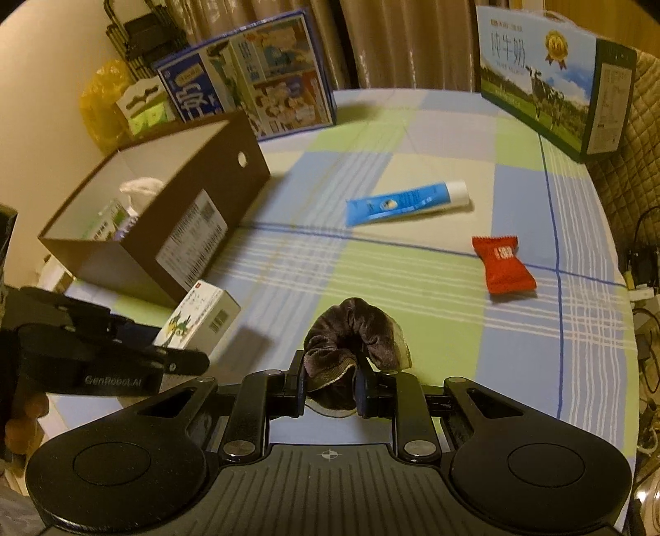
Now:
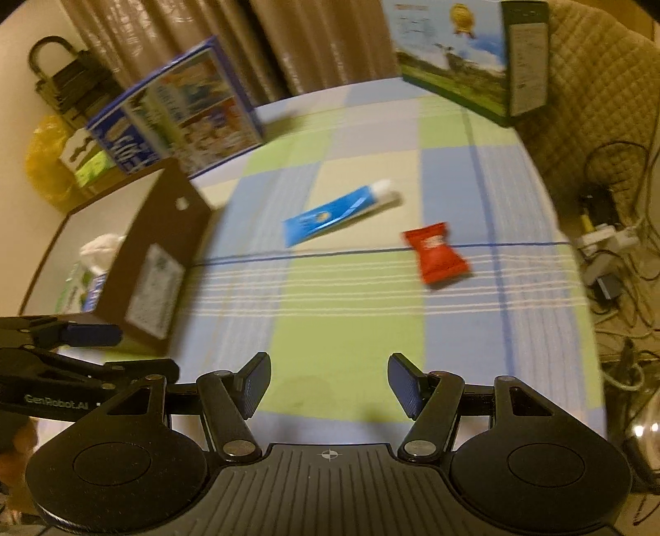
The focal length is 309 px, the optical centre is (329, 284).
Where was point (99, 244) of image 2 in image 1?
[140, 184]
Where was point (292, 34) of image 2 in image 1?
[373, 34]
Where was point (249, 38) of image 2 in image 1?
[330, 28]
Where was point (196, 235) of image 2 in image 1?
[248, 196]
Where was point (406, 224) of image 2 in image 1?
[475, 231]
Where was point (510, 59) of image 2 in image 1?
[595, 97]
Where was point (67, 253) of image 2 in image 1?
[104, 188]
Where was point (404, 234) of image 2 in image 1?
[474, 239]
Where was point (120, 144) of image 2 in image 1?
[187, 90]
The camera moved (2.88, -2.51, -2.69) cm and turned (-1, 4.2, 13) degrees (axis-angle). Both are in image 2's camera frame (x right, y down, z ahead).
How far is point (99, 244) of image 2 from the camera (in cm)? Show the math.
Same point in image 1: (140, 184)
Lens distortion: too large to triangulate
Depth: about 42.9 cm
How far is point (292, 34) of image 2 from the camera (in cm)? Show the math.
Same point in image 1: (373, 34)
Lens distortion: too large to triangulate
Depth: about 112.2 cm
